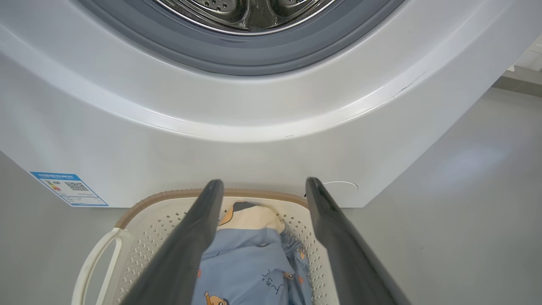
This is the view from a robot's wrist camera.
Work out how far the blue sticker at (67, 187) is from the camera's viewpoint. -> Somewhere near 0.306 meters.
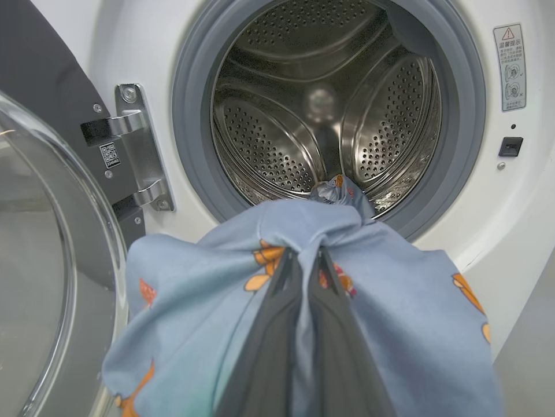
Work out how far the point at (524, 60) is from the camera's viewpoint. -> Somewhere near 0.237 meters.
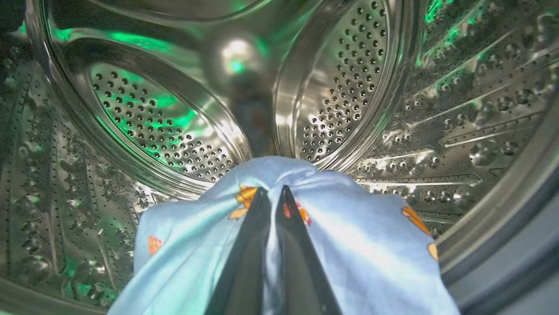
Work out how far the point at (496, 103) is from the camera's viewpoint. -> Somewhere near 0.203 meters.
